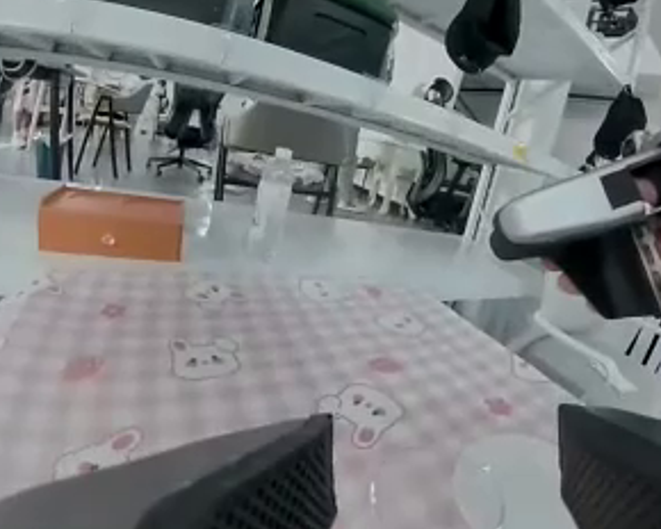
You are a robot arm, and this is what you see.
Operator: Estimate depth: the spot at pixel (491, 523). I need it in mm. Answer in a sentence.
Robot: It's roughly 225 millimeters from the lens.
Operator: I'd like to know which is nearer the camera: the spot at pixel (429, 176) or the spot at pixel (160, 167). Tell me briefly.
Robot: The spot at pixel (429, 176).
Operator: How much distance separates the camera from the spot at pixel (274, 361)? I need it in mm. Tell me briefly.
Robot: 423 millimeters or so.
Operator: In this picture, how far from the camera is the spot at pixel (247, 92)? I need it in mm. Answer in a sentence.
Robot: It's about 1035 millimeters away.
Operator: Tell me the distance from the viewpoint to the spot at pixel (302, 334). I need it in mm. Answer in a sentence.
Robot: I'd say 490 millimeters.
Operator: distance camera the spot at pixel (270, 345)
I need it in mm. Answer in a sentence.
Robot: It's roughly 454 millimeters from the lens.
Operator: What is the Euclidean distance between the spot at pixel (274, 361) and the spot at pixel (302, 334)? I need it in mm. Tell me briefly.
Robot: roughly 75 millimeters
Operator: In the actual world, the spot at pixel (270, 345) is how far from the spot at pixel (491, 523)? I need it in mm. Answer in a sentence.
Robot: I get 321 millimeters.
